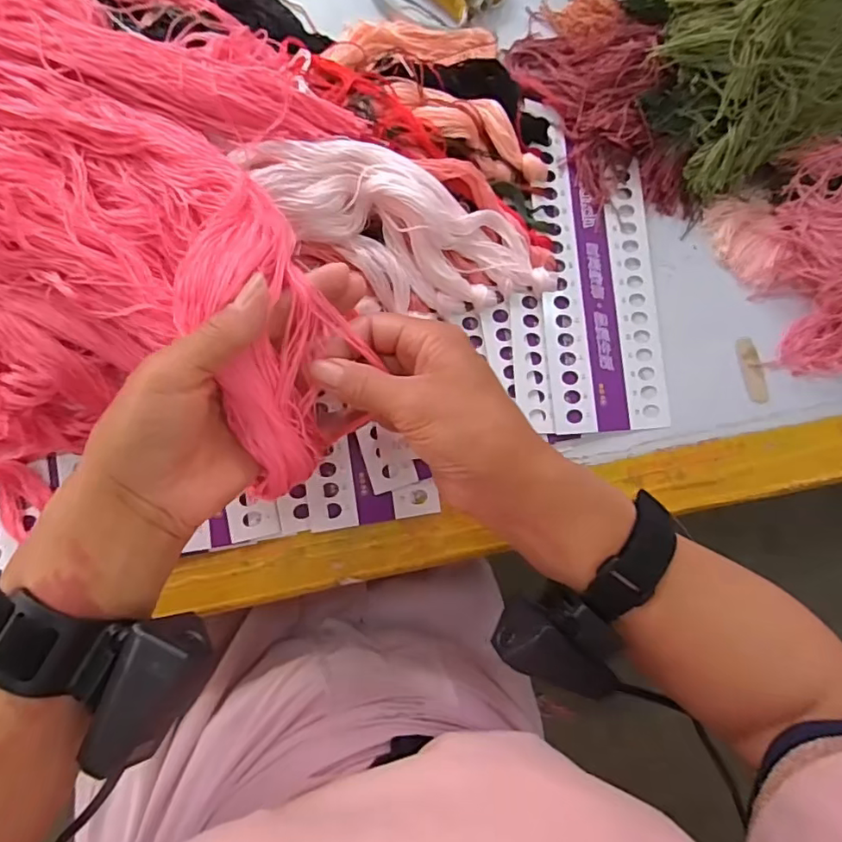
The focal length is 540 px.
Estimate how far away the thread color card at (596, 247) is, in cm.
38.7
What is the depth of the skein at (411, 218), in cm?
35.0
